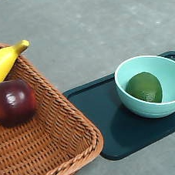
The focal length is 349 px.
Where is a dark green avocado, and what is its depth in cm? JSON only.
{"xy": [144, 86], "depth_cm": 54.3}
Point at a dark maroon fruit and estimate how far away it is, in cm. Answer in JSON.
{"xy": [12, 100], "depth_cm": 48.1}
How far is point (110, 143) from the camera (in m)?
0.512
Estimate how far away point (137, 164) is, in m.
0.490
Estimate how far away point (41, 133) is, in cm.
51.1
